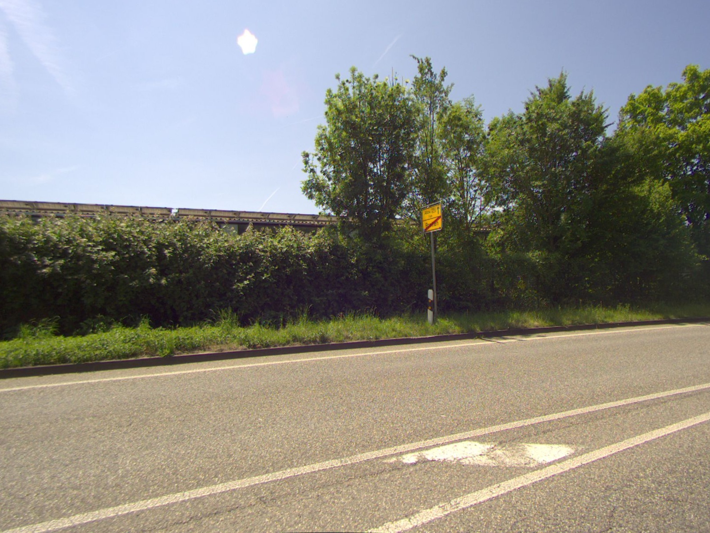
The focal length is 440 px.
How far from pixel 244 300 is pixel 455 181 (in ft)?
28.6

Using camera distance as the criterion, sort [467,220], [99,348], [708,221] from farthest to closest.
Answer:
[708,221] → [467,220] → [99,348]

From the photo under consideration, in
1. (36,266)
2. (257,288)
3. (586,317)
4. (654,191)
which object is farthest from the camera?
(654,191)

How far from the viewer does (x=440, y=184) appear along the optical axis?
14542 mm

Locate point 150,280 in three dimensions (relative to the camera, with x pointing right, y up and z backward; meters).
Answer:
(-4.25, -0.28, -8.86)

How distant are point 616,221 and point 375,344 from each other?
1476cm

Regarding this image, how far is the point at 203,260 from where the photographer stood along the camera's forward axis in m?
9.95

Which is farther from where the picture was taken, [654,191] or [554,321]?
[654,191]

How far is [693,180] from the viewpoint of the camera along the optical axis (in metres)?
27.3

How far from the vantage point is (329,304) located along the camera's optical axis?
1209cm

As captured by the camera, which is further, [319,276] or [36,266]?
[319,276]

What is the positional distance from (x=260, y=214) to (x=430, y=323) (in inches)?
711

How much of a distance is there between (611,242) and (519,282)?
837 centimetres

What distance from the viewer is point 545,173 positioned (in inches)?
699

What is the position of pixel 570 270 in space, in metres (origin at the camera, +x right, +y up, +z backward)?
(9.62, -0.19, -20.04)

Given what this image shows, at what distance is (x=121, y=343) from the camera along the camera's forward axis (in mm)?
7094

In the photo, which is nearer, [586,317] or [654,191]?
[586,317]

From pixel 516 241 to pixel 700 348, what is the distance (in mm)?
10565

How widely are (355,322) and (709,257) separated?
75.1 ft

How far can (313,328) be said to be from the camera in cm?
894

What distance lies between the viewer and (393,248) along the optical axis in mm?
13143

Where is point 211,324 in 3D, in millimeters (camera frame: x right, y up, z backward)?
(-3354, -1291, -9973)

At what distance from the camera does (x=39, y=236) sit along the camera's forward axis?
9.01 m
